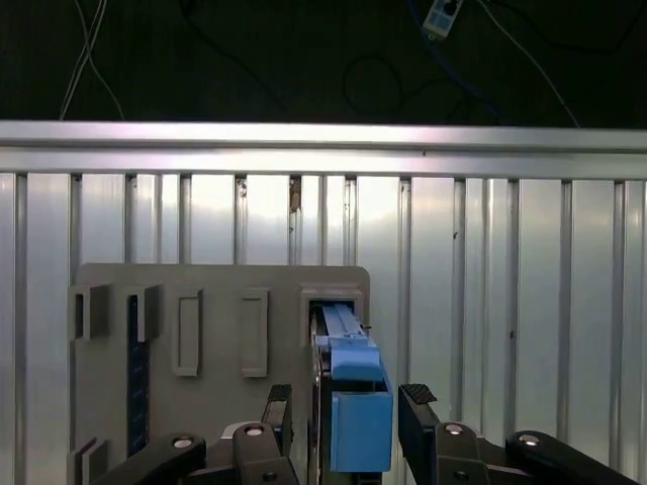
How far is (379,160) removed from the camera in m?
0.29

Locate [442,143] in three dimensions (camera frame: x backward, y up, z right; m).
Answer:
(-0.292, 0.075, 0.088)

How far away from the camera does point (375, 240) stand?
11.54 inches

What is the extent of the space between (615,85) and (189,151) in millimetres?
1315

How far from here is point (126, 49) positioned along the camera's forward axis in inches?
44.39

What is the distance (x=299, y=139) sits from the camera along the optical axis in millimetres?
291

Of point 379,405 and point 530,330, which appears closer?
point 379,405

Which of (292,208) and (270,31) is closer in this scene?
(292,208)

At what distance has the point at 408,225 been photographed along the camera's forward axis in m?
0.30

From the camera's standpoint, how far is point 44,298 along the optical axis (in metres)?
0.29

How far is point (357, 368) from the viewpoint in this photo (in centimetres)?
13.2

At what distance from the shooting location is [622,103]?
113.0 cm

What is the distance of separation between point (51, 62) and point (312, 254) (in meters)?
1.25

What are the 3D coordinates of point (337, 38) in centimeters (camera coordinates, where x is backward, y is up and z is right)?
(-112.6, 58.7, 4.6)

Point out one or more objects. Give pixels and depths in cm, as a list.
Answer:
- disk [359,425]: 13.3 cm

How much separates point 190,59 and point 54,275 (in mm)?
1017

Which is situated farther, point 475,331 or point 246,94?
point 246,94

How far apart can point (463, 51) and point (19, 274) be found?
1192 mm
